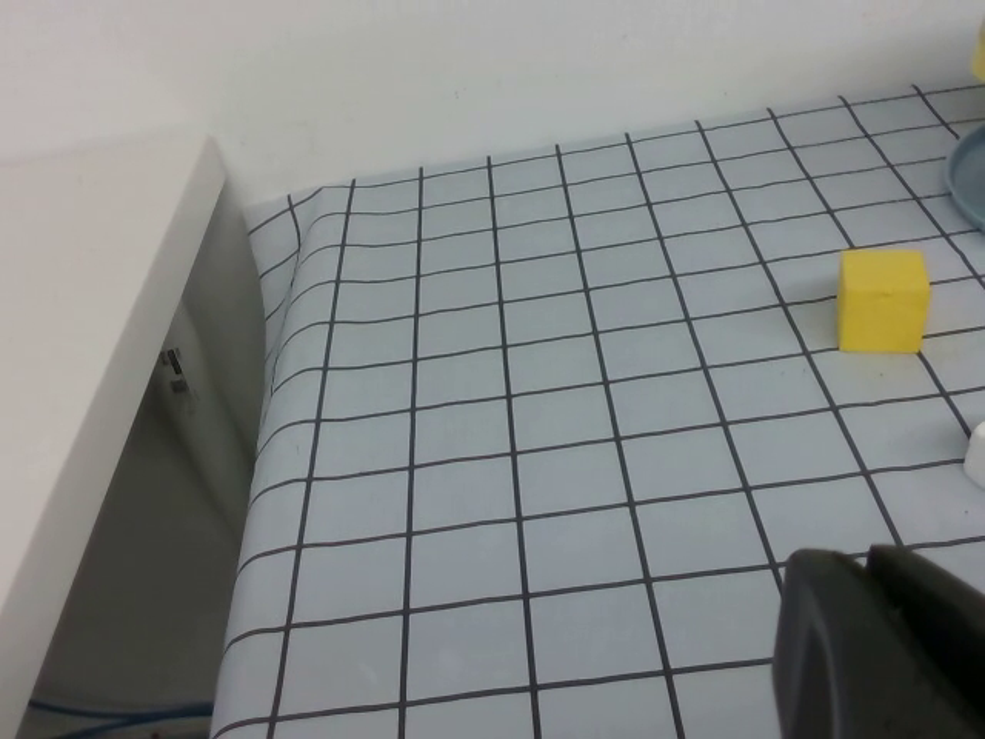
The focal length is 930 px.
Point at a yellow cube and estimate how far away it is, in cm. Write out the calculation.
Location: (884, 285)
Edges: (883, 251), (883, 351)
Size in pixels = 351 − 251 = 100 px
Actual size ≈ 4.9 cm
Depth = focal length × actual size / size in pixels = 930 × 4.9 / 100 = 45.6 cm
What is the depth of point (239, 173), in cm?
70.4
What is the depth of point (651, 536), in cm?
40.2
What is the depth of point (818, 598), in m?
0.100
